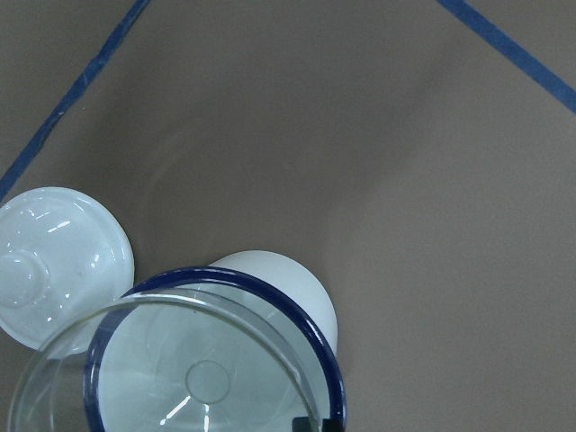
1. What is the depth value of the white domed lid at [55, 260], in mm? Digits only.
254
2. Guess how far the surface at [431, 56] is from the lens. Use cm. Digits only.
24.5
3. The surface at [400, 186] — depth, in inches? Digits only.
9.9
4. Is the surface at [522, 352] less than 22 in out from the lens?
yes
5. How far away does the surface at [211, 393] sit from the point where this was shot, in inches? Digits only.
6.9
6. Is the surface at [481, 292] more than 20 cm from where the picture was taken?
yes
